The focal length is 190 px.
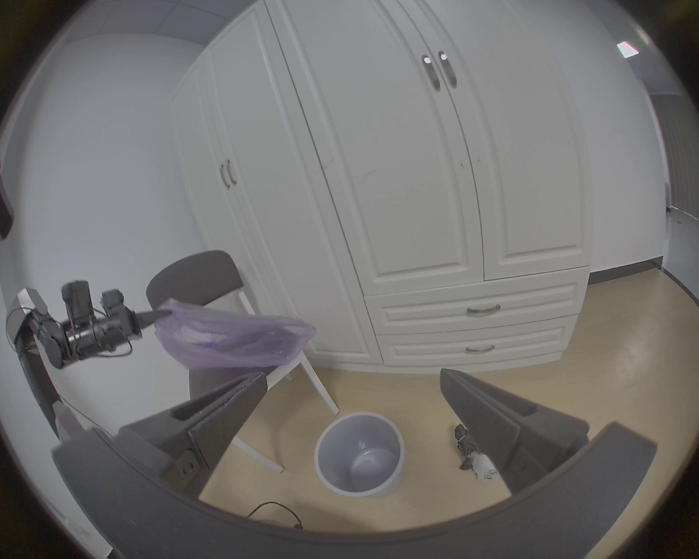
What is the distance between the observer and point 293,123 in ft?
1.53

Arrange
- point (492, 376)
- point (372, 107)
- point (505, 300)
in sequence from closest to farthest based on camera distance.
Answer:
point (372, 107), point (505, 300), point (492, 376)

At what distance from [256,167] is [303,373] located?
1036 millimetres

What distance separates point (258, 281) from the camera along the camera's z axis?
0.83 meters

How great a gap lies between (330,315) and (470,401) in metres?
0.72

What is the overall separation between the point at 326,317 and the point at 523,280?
72.5 centimetres

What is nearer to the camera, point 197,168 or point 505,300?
point 505,300

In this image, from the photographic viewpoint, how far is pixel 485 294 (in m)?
0.51

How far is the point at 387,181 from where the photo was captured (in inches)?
18.63

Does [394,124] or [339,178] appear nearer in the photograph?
[394,124]

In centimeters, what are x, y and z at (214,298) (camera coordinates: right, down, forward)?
(-55.4, 7.7, 67.5)

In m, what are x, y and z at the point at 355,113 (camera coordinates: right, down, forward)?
(0.016, -0.451, 0.410)

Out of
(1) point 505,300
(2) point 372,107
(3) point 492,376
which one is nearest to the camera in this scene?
(2) point 372,107

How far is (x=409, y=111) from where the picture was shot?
36.8 centimetres

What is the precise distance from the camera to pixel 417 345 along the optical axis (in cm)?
69.0

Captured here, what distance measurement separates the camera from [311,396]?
2.741 ft

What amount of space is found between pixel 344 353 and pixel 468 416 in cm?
84.9

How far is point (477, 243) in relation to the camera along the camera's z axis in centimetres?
46.1

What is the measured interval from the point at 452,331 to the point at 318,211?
61.8 cm

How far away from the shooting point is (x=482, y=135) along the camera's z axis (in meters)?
0.34

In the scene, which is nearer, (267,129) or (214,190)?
(267,129)

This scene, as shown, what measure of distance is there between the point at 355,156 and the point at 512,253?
52.0 centimetres

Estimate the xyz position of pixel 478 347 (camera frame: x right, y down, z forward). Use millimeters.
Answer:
(486, 254, 601)
